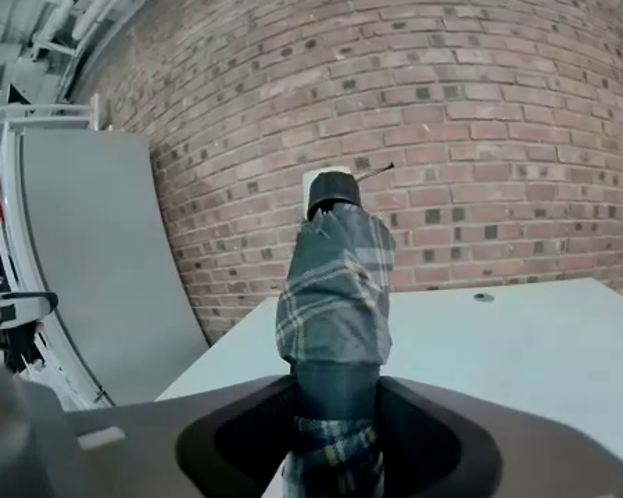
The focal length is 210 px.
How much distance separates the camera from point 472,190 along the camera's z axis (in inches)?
18.72

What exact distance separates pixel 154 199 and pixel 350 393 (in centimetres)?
96.7

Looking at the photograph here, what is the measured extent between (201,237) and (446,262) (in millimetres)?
879

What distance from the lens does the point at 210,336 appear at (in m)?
0.972

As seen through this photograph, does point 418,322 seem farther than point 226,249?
No

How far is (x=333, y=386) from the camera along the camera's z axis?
86 mm

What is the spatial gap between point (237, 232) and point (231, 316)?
0.387 m

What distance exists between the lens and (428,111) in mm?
466

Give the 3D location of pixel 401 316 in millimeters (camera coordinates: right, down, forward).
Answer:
(224, 169, 478)

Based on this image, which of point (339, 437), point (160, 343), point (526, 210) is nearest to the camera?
point (339, 437)

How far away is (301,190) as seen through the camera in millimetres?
637

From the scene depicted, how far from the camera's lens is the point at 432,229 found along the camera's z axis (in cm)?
53.9

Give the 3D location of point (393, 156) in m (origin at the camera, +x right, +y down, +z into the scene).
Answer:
(0.215, -0.257, 0.528)

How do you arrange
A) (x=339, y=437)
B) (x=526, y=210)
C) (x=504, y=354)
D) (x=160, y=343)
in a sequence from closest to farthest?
1. (x=339, y=437)
2. (x=504, y=354)
3. (x=526, y=210)
4. (x=160, y=343)

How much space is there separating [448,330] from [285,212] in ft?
1.843

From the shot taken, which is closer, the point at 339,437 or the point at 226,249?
the point at 339,437

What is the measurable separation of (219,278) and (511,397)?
941 millimetres

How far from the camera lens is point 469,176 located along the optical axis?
0.470 meters

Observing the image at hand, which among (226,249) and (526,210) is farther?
(226,249)

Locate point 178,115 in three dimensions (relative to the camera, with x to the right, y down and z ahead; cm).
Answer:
(-53.2, -53.0, 71.4)

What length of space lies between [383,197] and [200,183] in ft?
2.130

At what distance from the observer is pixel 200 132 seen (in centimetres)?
69.9

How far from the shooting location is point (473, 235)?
49.9cm
